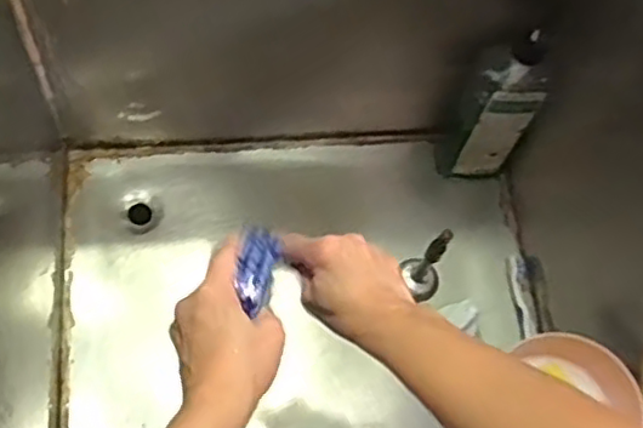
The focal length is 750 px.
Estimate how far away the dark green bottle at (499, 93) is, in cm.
93.2
